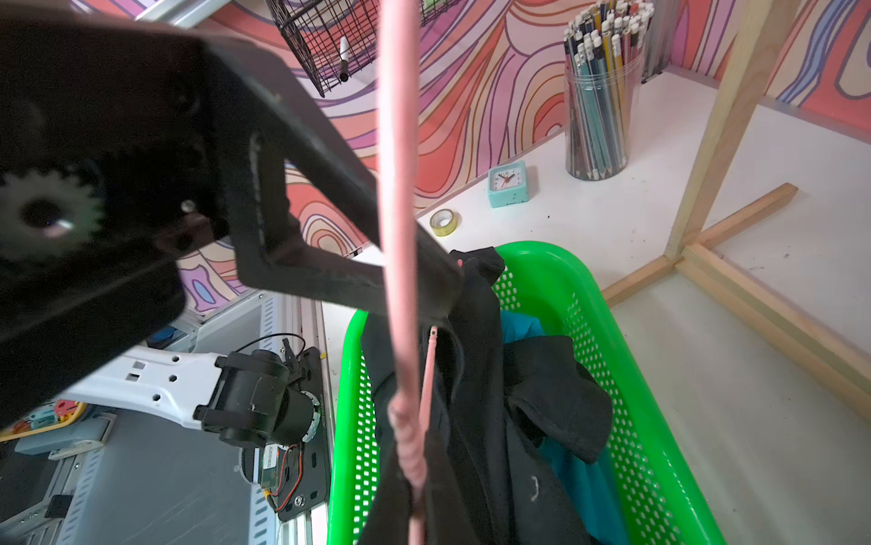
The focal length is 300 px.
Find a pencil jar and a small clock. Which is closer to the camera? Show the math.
Pencil jar: at (603, 82), depth ~ 35.6 cm
Small clock: at (506, 184), depth ~ 48.8 cm
Comparison: 35.6 < 48.8
Answer: pencil jar
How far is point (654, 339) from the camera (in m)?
0.320
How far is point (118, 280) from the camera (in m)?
0.077
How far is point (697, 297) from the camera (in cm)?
32.5
